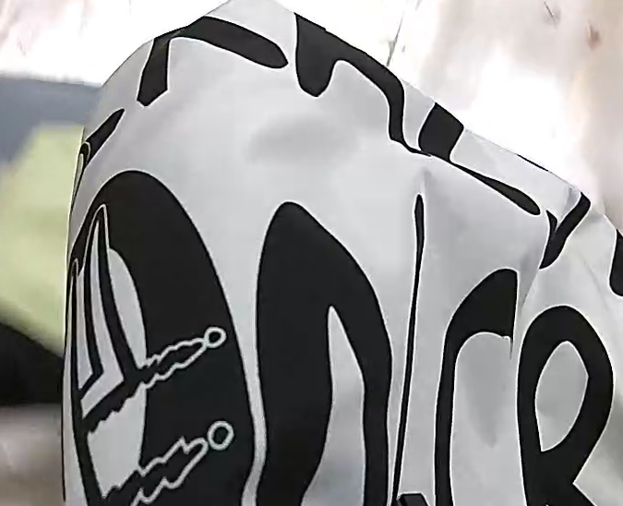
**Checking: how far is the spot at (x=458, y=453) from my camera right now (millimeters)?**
Around 140 mm

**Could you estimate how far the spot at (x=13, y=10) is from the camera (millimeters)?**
Around 958 mm

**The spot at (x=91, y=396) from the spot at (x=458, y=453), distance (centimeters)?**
Around 9.5 cm

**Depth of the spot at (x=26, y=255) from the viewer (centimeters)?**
Around 38.9 cm

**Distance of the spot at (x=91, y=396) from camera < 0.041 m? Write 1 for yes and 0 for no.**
0

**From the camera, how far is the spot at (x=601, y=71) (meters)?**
Around 1.228 m

